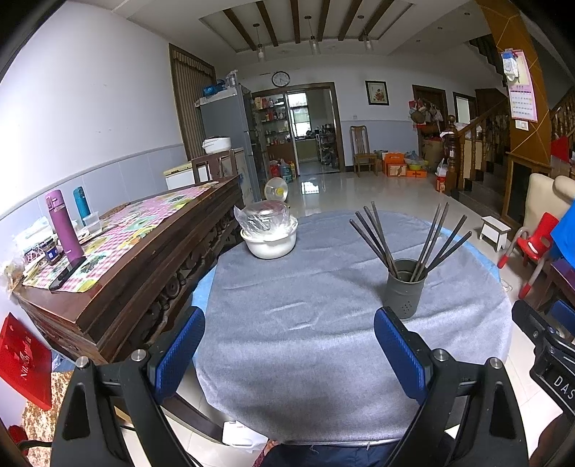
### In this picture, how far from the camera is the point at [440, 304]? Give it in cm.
39 cm

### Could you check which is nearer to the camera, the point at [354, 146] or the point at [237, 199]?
The point at [237, 199]

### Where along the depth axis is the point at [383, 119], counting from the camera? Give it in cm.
389 cm

